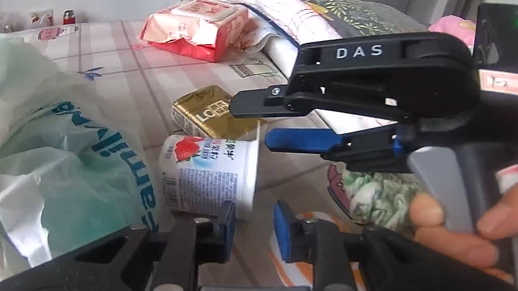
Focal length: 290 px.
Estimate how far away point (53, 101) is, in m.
0.14
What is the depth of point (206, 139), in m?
0.20
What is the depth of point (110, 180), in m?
0.12
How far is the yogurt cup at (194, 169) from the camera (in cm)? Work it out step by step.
Physical span ≈ 6.3 cm
Opposite edges: (159, 167), (256, 174)
Apparent span = √((256 − 159)² + (174 − 167)²) = 97 px
Depth = focal length × physical span ÷ apparent span = 290 × 6.3 ÷ 97 = 18.8 cm
